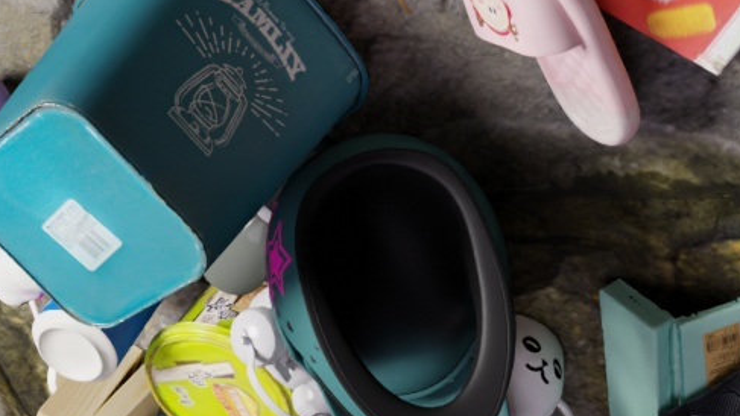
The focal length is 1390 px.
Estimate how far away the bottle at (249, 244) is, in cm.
114.7
